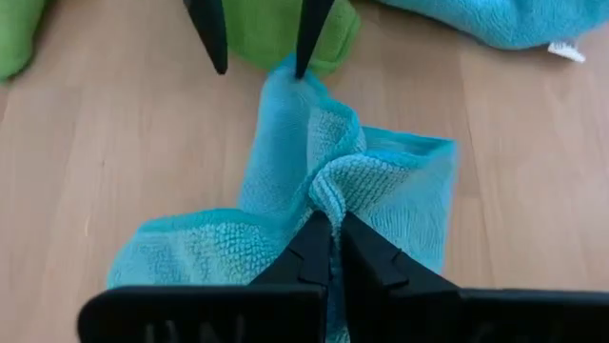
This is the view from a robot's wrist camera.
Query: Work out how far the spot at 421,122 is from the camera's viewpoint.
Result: approx. 7.1 in
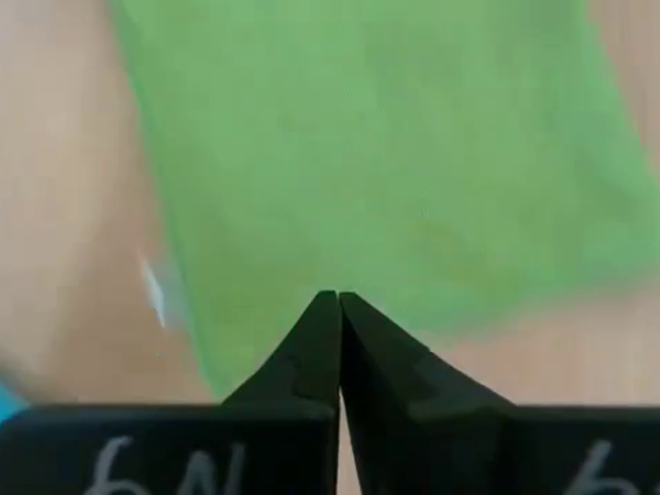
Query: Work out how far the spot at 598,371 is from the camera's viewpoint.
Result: approx. 6.9 in
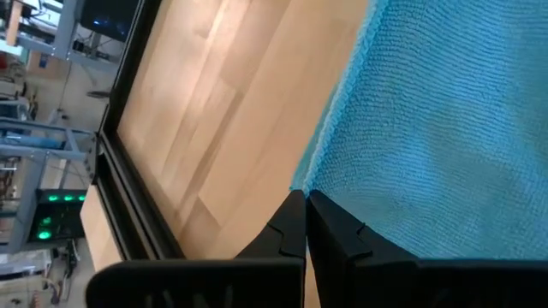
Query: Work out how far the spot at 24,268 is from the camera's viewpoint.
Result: approx. 121.3 in
